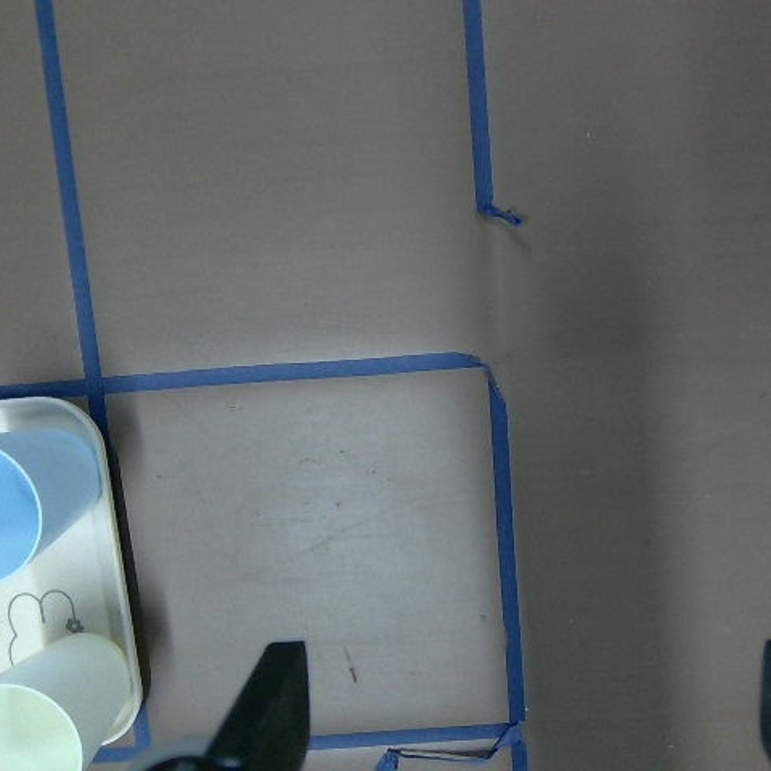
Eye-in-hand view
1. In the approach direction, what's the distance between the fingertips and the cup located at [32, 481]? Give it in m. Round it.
It's 0.21 metres.
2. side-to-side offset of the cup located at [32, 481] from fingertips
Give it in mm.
About 240 millimetres left.
